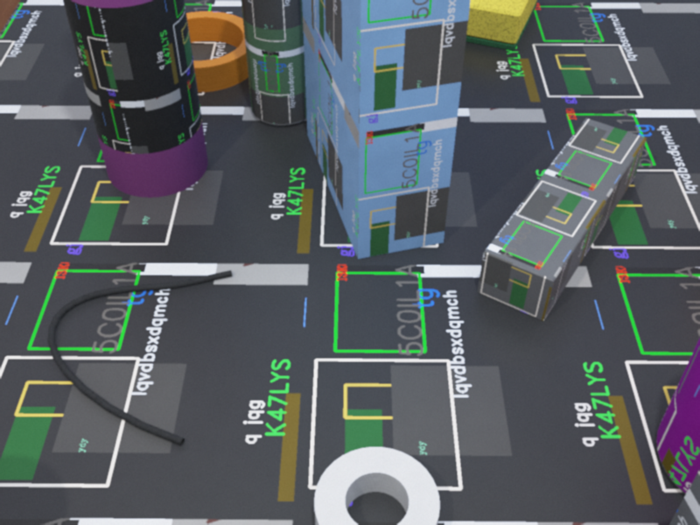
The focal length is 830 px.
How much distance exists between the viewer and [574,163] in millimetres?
579

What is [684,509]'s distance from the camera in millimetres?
378

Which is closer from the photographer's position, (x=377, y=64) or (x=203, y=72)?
(x=377, y=64)

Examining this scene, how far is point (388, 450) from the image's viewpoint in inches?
17.05

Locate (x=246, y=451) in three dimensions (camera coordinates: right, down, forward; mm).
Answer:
(-57, 104, 454)

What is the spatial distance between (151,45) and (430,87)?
0.18 metres

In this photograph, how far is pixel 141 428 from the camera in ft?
1.51

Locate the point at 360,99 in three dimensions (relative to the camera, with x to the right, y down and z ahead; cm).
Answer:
(0.6, -9.3, 47.3)

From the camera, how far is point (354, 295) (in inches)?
21.20

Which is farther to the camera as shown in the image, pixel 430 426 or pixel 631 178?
pixel 631 178

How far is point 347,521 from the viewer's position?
15.90 inches

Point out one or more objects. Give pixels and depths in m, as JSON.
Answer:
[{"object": "box", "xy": [560, 219], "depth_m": 0.536}]

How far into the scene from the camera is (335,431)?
1.521 feet

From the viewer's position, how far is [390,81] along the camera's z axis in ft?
1.54

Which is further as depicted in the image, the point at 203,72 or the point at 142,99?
the point at 203,72

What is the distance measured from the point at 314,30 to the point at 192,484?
12.05 inches

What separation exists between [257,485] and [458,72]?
0.844 ft

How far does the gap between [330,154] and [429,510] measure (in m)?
0.27
